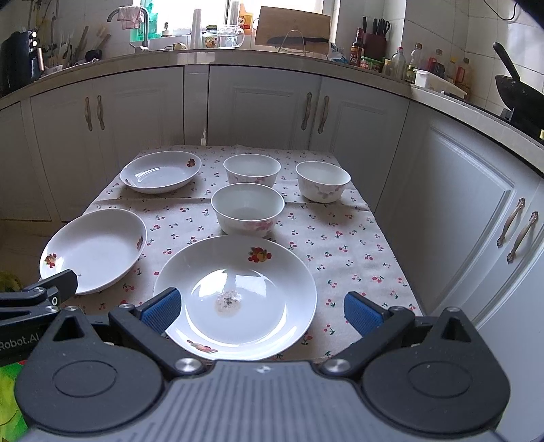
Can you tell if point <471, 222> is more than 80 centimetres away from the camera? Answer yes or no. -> No
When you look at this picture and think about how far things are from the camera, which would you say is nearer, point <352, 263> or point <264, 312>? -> Point <264, 312>
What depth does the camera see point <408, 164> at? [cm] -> Approx. 83.6 centimetres
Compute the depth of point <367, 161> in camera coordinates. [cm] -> Approx. 94.4 centimetres
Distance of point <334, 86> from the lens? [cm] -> Approx. 74.6 centimetres
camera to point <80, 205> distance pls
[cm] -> Approx. 97.6 centimetres
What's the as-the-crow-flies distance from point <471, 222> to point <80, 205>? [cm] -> Approx. 153.2 centimetres
